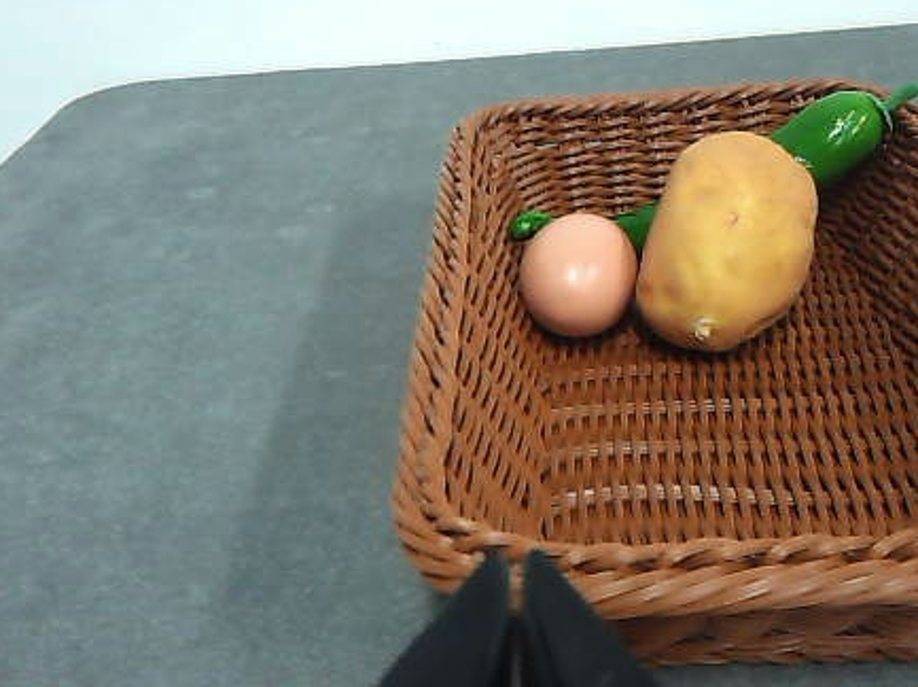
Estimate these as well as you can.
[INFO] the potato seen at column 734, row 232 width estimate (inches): 2.1
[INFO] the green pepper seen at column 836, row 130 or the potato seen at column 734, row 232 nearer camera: potato
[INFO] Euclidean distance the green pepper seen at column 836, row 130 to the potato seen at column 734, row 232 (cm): 10.7
